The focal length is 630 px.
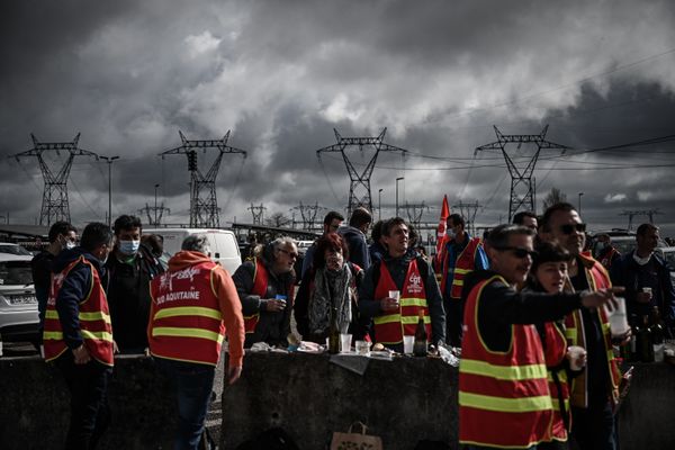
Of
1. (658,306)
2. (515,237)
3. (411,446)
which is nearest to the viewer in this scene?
(515,237)

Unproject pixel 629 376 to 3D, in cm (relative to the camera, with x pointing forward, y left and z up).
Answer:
(409, -191, -99)

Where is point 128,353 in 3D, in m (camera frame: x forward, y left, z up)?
(5.57, 1.86, -1.15)

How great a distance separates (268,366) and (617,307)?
9.78ft

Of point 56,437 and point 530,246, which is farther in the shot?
point 56,437

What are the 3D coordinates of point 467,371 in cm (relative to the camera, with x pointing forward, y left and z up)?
(308, -64, -72)

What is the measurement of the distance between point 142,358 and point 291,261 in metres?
1.51

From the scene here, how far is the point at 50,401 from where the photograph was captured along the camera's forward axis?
16.9 ft

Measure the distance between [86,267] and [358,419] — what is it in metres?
2.35

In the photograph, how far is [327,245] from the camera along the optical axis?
564cm

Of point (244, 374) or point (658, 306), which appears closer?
point (244, 374)

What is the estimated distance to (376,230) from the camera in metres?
7.19

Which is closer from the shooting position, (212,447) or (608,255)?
(212,447)

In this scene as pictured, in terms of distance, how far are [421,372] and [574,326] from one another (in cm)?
160

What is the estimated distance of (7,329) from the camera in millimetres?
9555

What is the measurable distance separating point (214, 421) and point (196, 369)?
7.83ft

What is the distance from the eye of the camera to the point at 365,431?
466 cm

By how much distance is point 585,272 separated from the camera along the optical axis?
3809mm

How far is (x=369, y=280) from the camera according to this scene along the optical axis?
5.62 m

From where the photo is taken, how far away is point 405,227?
5.70 m

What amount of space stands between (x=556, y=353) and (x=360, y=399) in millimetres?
1971

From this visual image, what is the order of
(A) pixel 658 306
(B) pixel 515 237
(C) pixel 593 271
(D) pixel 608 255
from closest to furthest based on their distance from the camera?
(B) pixel 515 237
(C) pixel 593 271
(A) pixel 658 306
(D) pixel 608 255

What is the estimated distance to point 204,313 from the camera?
427 cm
